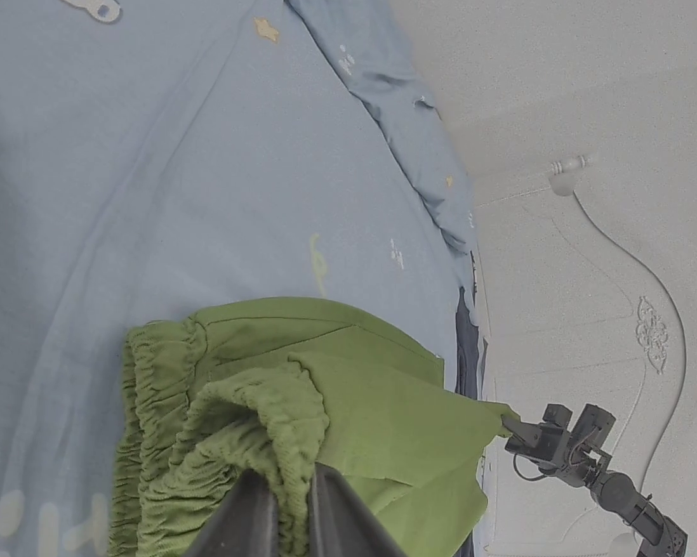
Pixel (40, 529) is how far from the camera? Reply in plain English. As far as I can tell, pixel (40, 529) is 59 mm from the camera.
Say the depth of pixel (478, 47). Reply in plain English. The camera is separated from pixel (478, 47) by 1290 mm.
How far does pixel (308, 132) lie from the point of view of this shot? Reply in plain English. Pixel (308, 132) sits 295 mm from the camera.
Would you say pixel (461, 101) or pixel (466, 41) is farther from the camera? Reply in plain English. Comparing pixel (466, 41) and pixel (461, 101), the more distant object is pixel (461, 101).
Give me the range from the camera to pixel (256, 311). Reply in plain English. Seen from the camera, pixel (256, 311) lies at a depth of 160 mm.
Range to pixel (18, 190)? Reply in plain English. In this image, the depth of pixel (18, 190) is roughly 80 mm.
